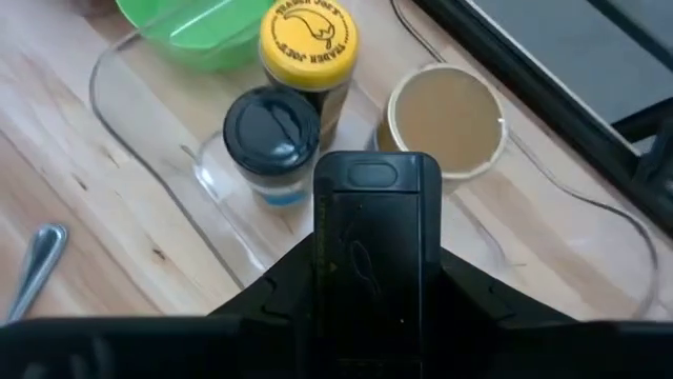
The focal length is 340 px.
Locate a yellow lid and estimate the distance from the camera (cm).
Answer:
(306, 42), 16.3 cm

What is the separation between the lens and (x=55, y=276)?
0.230m

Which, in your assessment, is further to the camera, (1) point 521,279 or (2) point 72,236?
(1) point 521,279

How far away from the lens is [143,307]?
0.759 ft

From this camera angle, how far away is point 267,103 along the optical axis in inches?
6.21

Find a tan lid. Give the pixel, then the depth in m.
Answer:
[445,119], 0.161 m

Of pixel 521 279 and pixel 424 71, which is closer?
pixel 424 71

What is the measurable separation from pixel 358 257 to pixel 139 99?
25.9 cm

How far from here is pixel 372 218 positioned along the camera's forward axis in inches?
3.21

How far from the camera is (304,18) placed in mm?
165

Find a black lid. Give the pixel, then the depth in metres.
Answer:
(271, 133), 0.155 metres

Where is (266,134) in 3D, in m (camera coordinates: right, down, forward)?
(-0.032, -0.026, 0.155)

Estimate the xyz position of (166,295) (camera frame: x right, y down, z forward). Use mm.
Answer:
(-118, 72, 235)

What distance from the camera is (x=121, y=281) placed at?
23.4 cm

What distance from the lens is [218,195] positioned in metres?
0.255

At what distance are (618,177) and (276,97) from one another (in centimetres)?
29.4

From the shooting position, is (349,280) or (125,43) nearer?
(349,280)

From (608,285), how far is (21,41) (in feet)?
1.648

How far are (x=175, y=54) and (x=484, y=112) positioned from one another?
0.215 meters

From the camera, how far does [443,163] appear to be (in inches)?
6.07
